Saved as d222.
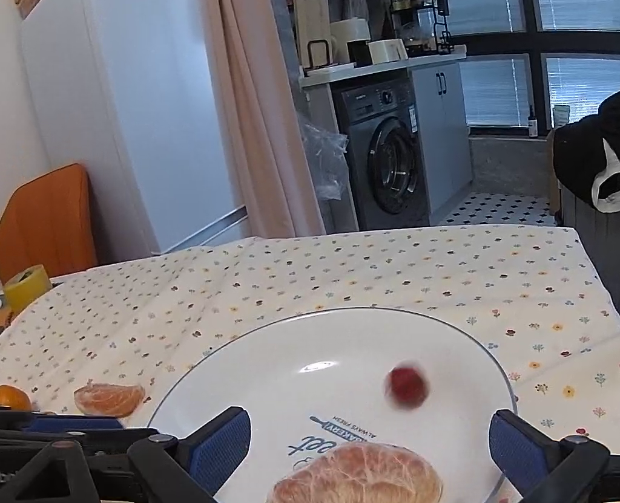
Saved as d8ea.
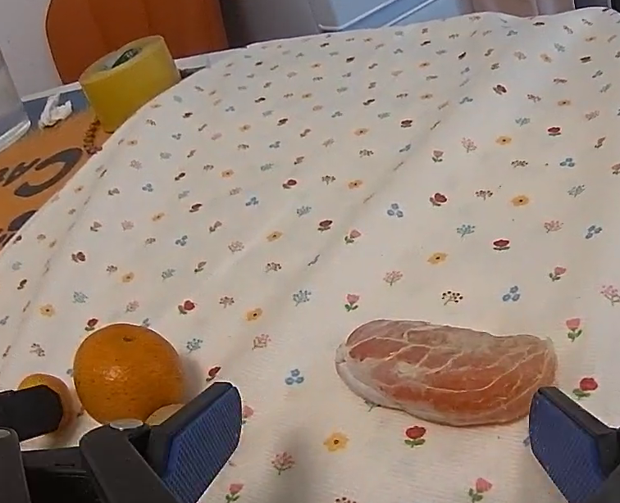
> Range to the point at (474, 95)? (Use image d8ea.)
0.31 metres
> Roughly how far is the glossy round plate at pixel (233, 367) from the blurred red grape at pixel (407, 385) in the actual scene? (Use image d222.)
0.12 metres
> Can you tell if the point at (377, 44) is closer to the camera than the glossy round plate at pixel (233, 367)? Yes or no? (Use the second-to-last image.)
no
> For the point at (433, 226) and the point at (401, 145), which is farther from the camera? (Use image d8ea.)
the point at (401, 145)
